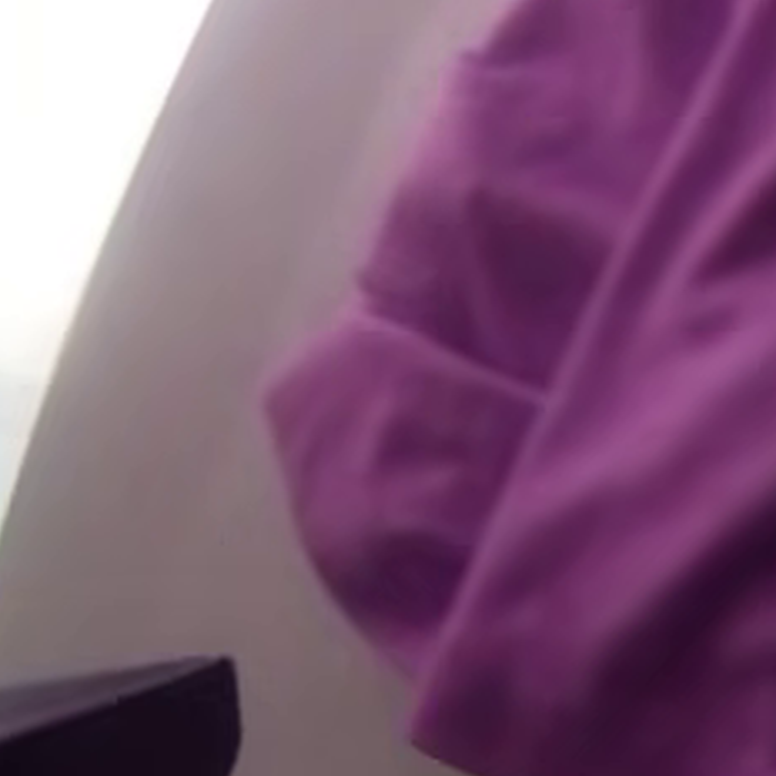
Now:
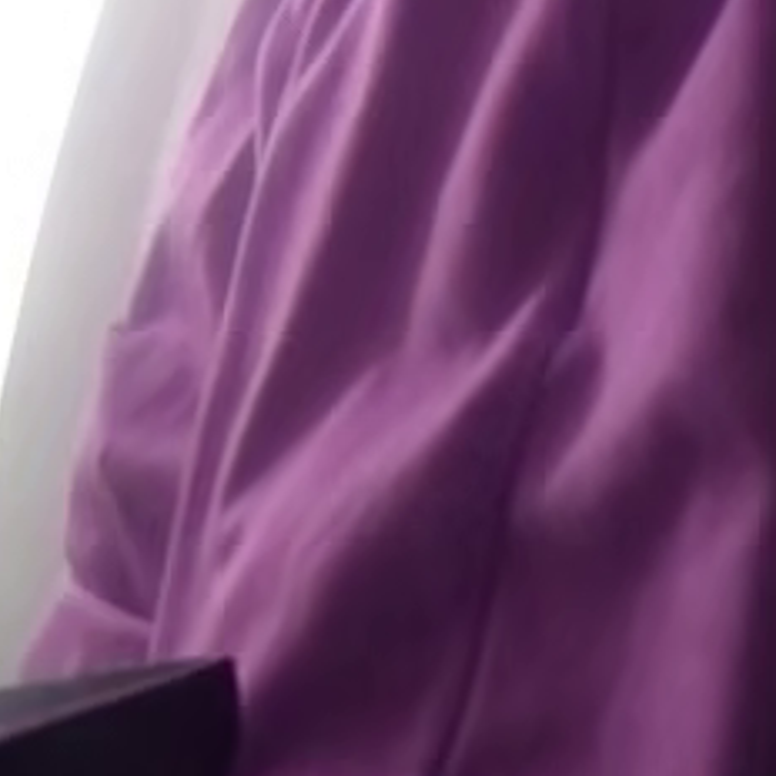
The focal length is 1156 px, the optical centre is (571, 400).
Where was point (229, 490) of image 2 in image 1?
[703, 269]
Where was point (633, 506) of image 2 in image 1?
out of view
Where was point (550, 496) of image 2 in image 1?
out of view
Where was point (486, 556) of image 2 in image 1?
out of view
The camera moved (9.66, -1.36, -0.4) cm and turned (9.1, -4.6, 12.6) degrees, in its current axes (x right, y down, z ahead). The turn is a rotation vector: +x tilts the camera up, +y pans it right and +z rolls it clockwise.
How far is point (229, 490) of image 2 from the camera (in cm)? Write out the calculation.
In image 1: (703, 269)
Lens distortion: too large to triangulate
Estimated depth ≈ 19.7 cm
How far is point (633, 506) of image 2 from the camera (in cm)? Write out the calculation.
In image 1: out of view, so can't triangulate
Estimated depth ≈ 13.9 cm
